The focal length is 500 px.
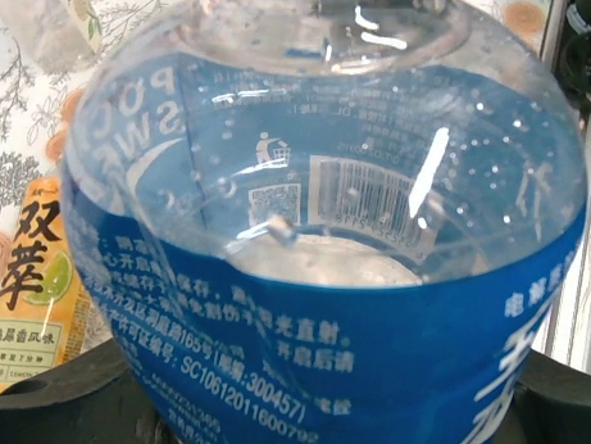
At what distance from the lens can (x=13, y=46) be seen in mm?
482

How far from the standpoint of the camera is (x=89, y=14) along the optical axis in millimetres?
447

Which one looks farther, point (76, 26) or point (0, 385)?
point (76, 26)

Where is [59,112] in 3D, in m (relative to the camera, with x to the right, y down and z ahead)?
(-0.208, -0.097, 0.451)

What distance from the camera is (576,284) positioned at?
1.210ft

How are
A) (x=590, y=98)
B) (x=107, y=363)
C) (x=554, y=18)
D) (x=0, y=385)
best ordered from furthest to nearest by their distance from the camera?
(x=554, y=18), (x=590, y=98), (x=0, y=385), (x=107, y=363)

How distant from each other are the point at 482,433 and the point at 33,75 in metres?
0.507

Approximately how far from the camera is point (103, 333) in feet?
1.228

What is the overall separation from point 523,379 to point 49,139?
17.81 inches

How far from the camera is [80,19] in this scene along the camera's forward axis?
0.431 meters

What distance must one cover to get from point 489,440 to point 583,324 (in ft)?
1.114

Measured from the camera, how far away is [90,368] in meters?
0.083

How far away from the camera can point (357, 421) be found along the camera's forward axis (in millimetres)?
60

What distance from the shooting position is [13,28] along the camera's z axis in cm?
42.0

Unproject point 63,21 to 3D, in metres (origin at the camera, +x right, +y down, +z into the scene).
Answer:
(-0.190, -0.165, 0.419)

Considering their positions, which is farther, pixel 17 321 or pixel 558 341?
pixel 558 341

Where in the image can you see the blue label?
[332, 308]

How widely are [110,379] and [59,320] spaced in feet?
0.929
